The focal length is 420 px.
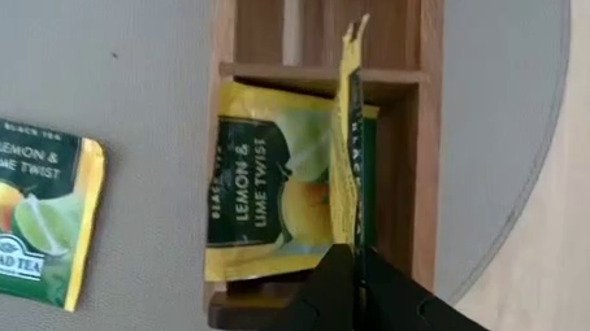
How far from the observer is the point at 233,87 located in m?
0.143

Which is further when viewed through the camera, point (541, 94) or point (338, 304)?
point (541, 94)

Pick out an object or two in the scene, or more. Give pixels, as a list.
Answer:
- yellow-green square paper sachet [351,138]

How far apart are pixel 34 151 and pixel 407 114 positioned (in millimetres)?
161

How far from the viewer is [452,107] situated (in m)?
0.196

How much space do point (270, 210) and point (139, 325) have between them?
0.100m

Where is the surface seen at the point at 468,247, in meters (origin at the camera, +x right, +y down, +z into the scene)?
(0.082, 0.039, 0.193)

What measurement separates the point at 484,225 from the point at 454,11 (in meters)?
0.101

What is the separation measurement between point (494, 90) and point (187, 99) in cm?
14.3

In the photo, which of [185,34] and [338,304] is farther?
[185,34]

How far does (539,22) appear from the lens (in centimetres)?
19.7

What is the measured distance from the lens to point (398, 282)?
78mm

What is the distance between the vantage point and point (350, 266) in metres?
0.088

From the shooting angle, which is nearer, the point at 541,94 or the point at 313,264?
the point at 313,264

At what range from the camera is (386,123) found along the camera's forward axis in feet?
0.554

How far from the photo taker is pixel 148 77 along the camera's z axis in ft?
0.646

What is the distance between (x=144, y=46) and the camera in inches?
7.77

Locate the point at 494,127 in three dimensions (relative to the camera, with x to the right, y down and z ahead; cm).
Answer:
(9.4, -1.8, 19.5)
